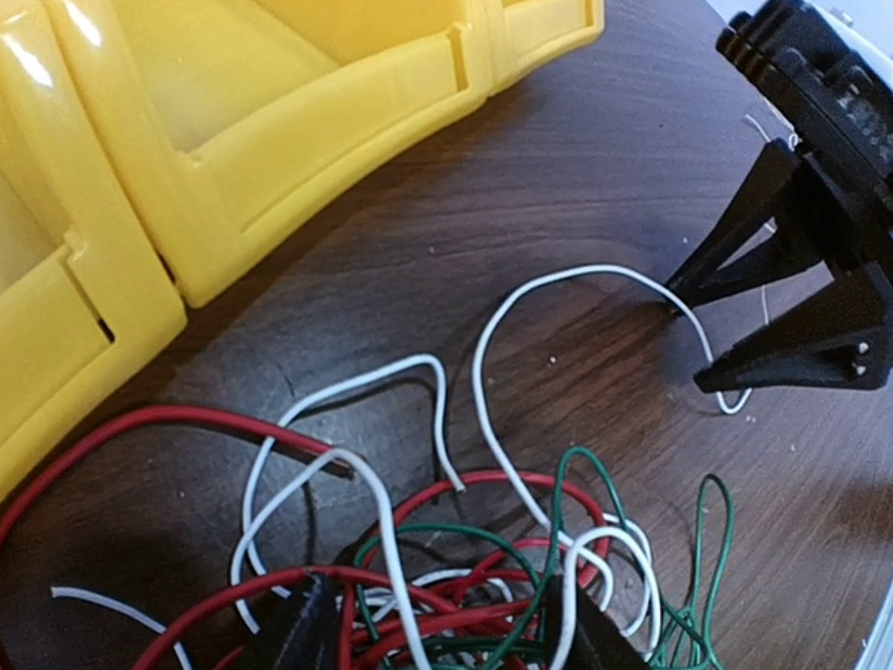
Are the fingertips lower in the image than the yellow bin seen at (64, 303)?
Yes.
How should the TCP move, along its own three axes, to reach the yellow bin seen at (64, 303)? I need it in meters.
Should be 0.065 metres to the left, 0.064 metres up and 0.002 metres forward.
